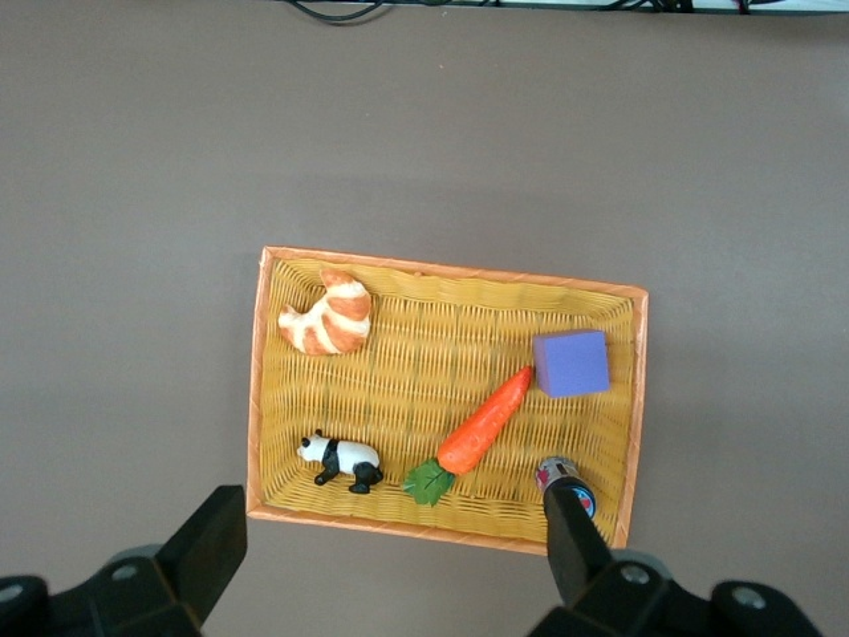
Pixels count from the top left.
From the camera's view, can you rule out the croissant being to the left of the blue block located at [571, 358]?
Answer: No.
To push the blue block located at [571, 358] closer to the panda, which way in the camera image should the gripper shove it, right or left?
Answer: Left.
